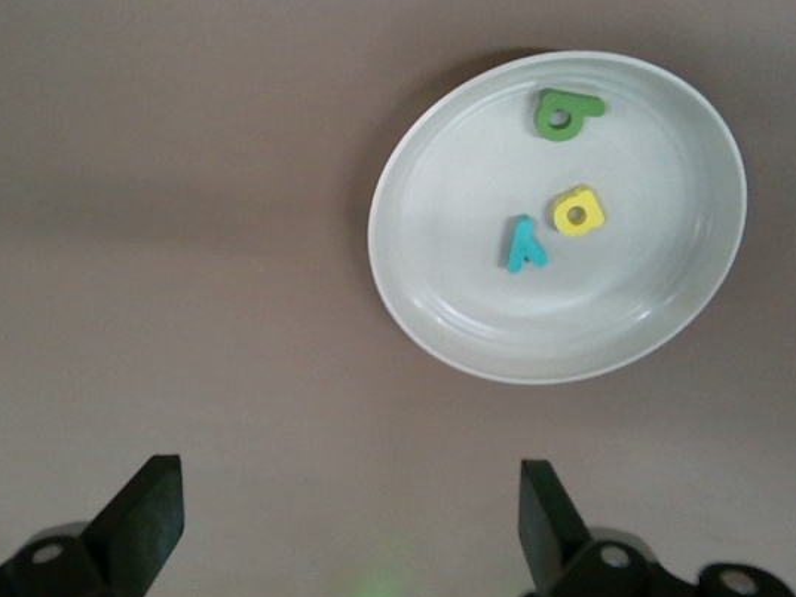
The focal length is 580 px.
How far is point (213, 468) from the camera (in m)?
0.449
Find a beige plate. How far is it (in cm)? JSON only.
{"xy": [435, 282], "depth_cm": 34.6}
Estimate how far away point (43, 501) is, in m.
0.479
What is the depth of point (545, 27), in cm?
27.9
